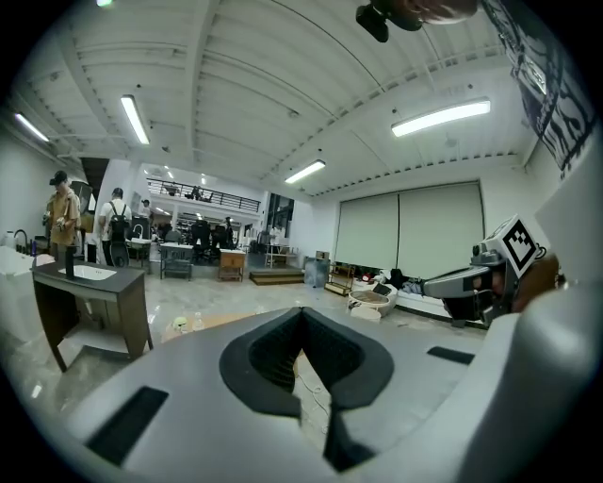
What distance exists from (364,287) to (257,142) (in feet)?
12.230

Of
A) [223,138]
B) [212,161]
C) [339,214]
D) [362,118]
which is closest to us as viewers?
[362,118]

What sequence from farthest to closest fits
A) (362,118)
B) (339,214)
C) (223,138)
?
(339,214) → (223,138) → (362,118)

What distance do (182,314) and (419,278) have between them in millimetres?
4117

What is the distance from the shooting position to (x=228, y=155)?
2.676 metres

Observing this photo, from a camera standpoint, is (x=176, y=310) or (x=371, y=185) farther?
(x=371, y=185)

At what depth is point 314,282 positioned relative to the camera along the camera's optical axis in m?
3.762

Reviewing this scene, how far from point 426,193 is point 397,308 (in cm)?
251.7

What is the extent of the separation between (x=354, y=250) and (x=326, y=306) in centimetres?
179.8

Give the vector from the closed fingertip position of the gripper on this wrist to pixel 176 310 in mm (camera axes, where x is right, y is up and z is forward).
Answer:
(-1715, -936, 1382)

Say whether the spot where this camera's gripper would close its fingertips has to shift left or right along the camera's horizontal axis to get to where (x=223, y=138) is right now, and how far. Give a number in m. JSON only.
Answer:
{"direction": "left", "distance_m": 1.395}

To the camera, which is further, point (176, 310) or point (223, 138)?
point (223, 138)

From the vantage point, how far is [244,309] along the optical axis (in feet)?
6.658

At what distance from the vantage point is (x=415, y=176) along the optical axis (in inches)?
91.60

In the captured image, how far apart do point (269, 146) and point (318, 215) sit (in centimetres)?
275.7

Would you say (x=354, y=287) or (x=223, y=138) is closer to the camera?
(x=223, y=138)

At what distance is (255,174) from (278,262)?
3.301 m

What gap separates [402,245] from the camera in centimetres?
273.1

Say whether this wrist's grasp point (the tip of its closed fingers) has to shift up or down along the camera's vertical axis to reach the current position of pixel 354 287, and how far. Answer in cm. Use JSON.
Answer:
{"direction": "down", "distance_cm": 112.4}

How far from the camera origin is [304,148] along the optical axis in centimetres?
230.0

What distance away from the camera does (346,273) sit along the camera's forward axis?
3580 mm

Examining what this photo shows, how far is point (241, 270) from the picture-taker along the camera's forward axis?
3.508m

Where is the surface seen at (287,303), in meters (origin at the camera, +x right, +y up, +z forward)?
(-0.209, -1.189, 2.528)

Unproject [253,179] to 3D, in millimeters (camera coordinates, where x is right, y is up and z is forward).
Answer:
(-1275, 1711, 3739)

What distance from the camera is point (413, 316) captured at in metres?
2.043

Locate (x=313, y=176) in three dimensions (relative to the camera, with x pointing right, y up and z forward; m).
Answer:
(0.370, 1.642, 3.487)

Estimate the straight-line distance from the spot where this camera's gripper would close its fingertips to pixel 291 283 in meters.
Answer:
4.010
